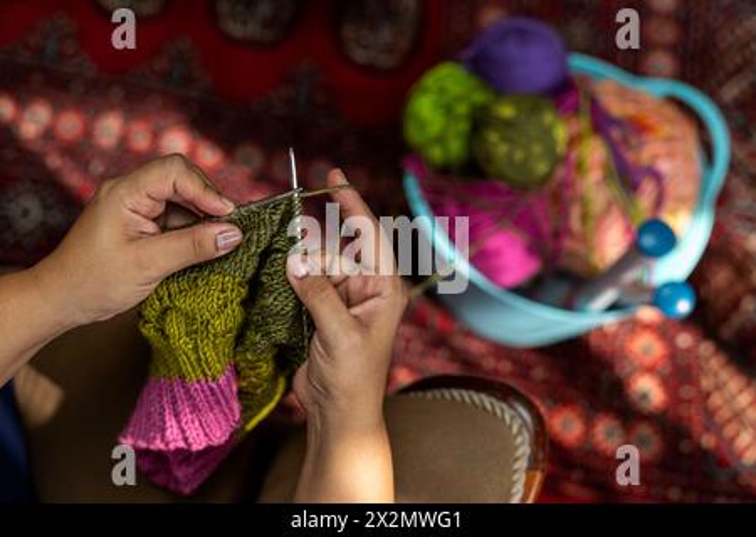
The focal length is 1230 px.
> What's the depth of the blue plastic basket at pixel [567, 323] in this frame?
4.3 feet.
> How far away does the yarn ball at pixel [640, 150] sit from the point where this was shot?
4.3 feet.
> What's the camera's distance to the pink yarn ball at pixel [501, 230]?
4.2 feet.
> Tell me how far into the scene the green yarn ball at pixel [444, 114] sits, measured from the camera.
4.1 feet.
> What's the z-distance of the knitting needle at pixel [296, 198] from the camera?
2.9 feet.
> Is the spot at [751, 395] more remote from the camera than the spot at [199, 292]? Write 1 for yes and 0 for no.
1
